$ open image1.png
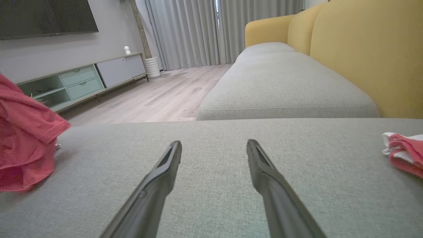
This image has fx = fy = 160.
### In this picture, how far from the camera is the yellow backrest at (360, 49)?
22.4 inches

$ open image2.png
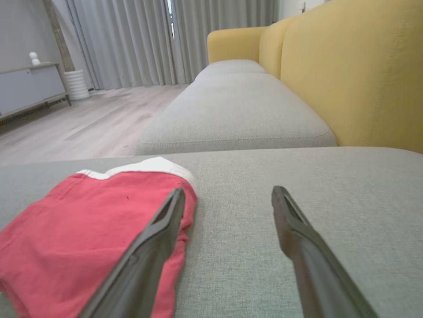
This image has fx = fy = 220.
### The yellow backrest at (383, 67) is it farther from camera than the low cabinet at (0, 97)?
no

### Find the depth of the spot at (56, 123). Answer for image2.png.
84.0 inches

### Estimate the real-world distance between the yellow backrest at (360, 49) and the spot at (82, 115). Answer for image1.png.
92.9 inches

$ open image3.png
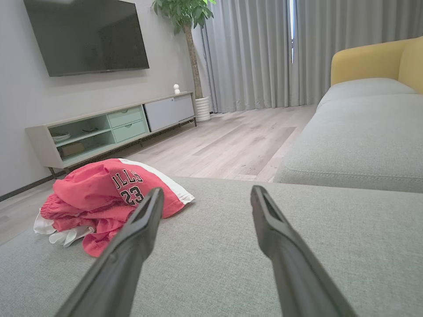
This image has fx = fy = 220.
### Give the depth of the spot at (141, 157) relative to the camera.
85.5 inches

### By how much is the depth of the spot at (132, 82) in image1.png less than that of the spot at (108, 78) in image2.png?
24.9 inches

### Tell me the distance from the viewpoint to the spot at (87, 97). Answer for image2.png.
122.3 inches

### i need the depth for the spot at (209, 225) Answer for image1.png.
6.2 inches

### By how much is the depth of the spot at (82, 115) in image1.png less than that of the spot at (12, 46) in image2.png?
24.4 inches

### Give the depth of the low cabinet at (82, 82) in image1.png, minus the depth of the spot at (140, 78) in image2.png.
-69.5 inches

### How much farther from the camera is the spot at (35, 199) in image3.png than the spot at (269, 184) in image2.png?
51.2 inches

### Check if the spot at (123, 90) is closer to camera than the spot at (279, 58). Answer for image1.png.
no

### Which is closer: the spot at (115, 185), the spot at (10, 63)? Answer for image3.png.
the spot at (115, 185)

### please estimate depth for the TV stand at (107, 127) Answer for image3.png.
82.6 inches

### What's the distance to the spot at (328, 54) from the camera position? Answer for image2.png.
26.2 inches

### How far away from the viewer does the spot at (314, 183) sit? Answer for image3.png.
21.6 inches

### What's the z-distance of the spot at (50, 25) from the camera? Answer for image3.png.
71.7 inches

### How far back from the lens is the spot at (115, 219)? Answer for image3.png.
13.1 inches

